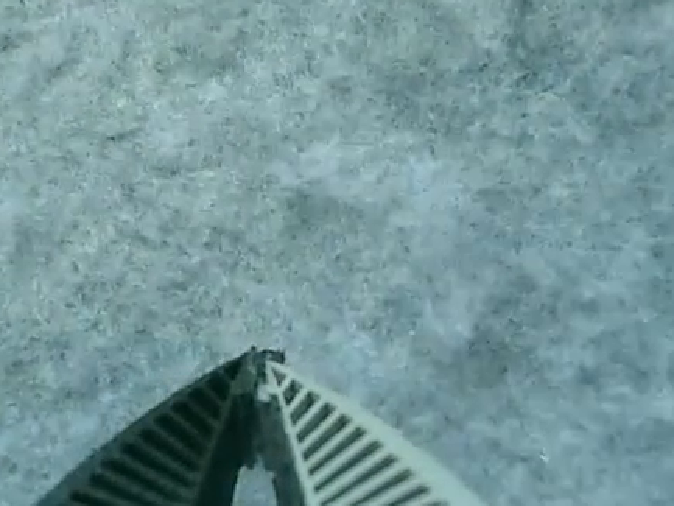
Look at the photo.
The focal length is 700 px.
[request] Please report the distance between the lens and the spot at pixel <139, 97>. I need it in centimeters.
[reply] 16.4 cm
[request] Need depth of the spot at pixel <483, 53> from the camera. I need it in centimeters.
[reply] 15.4 cm
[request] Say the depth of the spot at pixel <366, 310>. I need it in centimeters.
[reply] 14.8 cm
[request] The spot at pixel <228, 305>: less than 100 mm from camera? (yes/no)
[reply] no
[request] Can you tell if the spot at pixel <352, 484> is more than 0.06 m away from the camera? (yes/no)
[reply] yes
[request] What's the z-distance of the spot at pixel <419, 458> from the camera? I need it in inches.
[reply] 3.9 in
